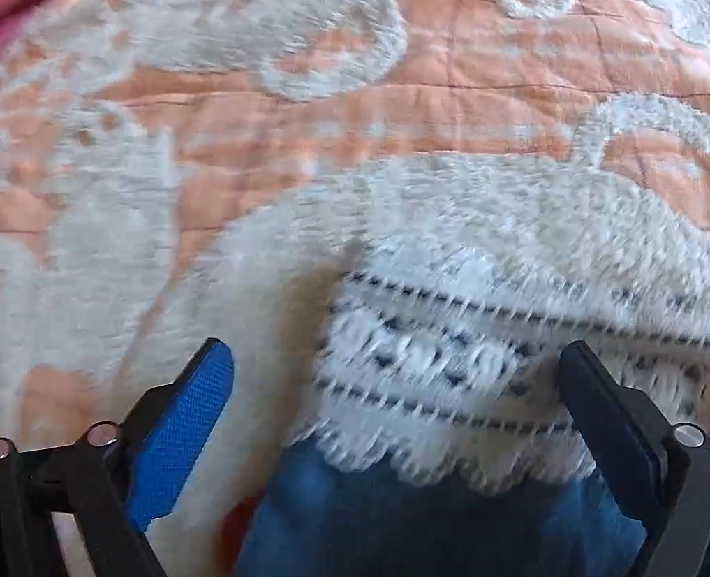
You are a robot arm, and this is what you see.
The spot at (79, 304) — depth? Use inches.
approx. 5.9 in
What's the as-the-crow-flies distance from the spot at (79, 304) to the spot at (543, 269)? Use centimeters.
approx. 17.6 cm
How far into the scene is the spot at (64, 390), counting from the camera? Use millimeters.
approx. 136 mm
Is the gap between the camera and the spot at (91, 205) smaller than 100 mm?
no
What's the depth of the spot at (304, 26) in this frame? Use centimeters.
approx. 20.0 cm
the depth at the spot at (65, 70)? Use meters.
approx. 0.236 m
